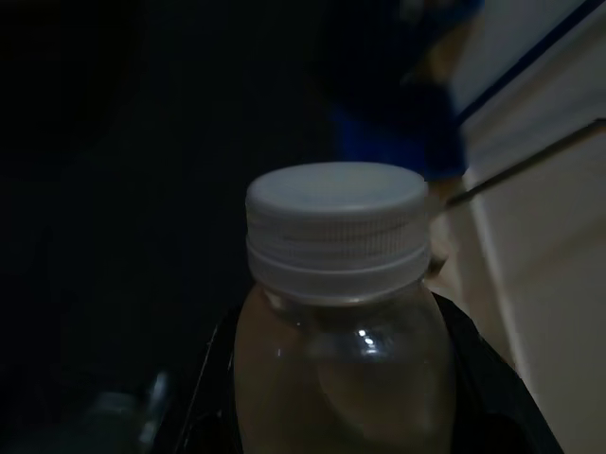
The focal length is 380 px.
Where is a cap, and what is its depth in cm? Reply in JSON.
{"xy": [339, 229], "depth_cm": 6.0}
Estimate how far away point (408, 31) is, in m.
0.916
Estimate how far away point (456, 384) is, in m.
0.069
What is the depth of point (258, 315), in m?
0.070
